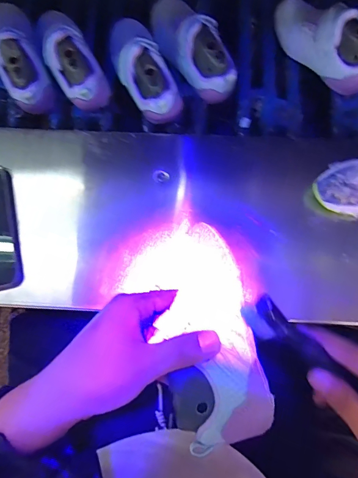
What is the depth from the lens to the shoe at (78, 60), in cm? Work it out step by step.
Edges: (44, 13), (97, 109)
True span across the line of sight ≈ 15.0 cm
Apparent span = √((97 - 44)² + (109 - 13)²) = 110 px
Focal length ≈ 360 px
Depth = focal length · true span / apparent span = 360 · 15.0 / 110 = 49.1 cm
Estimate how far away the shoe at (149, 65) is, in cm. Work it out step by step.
Edges: (117, 21), (168, 122)
True span across the line of sight ≈ 15.5 cm
Apparent span = √((168 - 117)² + (122 - 21)²) = 113 px
Depth = focal length · true span / apparent span = 360 · 15.5 / 113 = 49.4 cm
